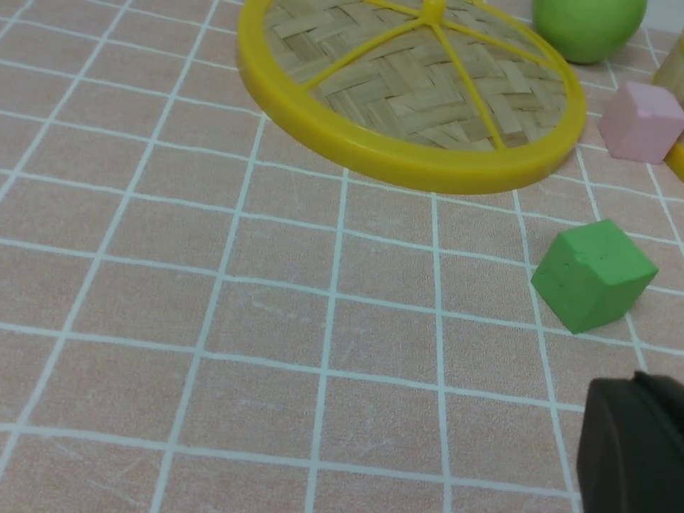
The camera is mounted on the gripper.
[request] ok so the spot at (649, 229) and the spot at (107, 203), which one is further away from the camera in this shot
[reply] the spot at (649, 229)
[request] ok so the spot at (306, 132) and the spot at (514, 332), which one is further away from the camera in this shot
[reply] the spot at (306, 132)
[request] ok so the spot at (541, 433) and the spot at (375, 196), which one is further away from the camera in this shot
[reply] the spot at (375, 196)
[request] Less than 0.3 metres between the lens and the spot at (606, 174)?
[reply] nope
